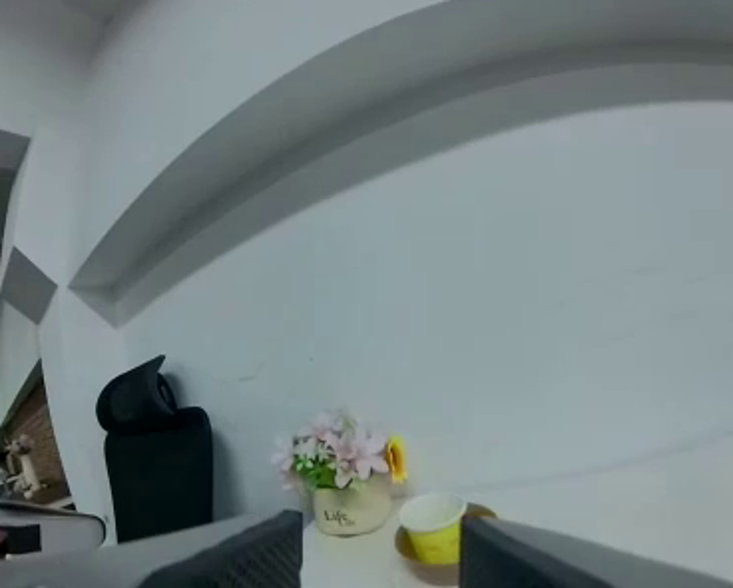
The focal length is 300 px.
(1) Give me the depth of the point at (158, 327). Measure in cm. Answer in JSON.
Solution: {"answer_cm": 75.5}
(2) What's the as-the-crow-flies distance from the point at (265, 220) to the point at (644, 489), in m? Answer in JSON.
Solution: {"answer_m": 0.792}
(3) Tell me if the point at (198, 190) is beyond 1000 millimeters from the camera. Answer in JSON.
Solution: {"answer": false}
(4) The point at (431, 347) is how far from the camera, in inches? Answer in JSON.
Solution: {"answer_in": 18.4}
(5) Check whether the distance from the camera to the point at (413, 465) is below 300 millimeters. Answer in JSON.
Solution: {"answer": false}
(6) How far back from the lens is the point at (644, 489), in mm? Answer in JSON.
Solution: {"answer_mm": 244}
